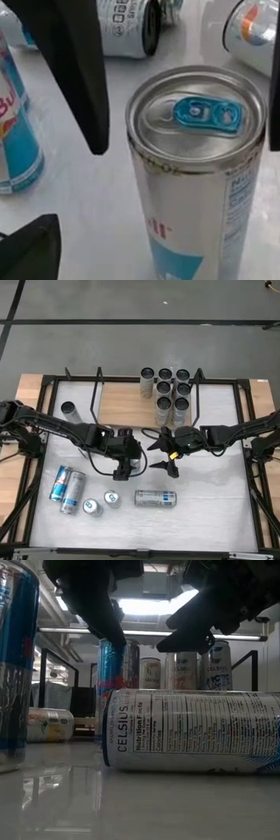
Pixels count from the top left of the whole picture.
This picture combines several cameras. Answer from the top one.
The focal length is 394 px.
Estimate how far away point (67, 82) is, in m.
0.139
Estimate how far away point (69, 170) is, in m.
0.311
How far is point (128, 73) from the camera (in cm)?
37.4
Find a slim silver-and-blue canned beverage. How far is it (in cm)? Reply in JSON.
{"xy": [195, 183], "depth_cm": 14.0}
